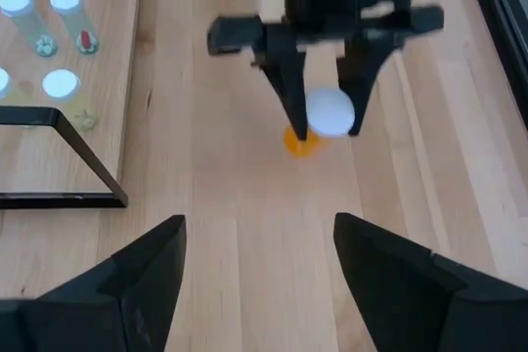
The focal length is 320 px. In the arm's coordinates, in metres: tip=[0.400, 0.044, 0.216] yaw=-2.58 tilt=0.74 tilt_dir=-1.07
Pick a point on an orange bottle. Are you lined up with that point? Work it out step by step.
Orange bottle: at (328, 113)
Going straight down, the gripper lands at: (233, 276)
Offset right in the picture ≈ 0.072 m
Offset up in the picture ≈ 0.122 m
Picture right, in the arm's axes = (cos(yaw), sin(yaw)) = (cos(-2.58), sin(-2.58)) = (-0.846, -0.533)
Picture up, in the arm's axes = (-sin(yaw), cos(yaw)) = (0.533, -0.846)
Move = offset right × picture right + offset up × picture up = 0.072 × (-0.846, -0.533) + 0.122 × (0.533, -0.846) = (0.004, -0.142) m
Goal = tip + move = (0.400, 0.044) + (0.004, -0.142) = (0.404, -0.098) m
Length of the move = √(0.004² + (-0.142)²) = 0.142 m
Lined up (within 0.02 m)? 0.142 ≥ 0.02, so no
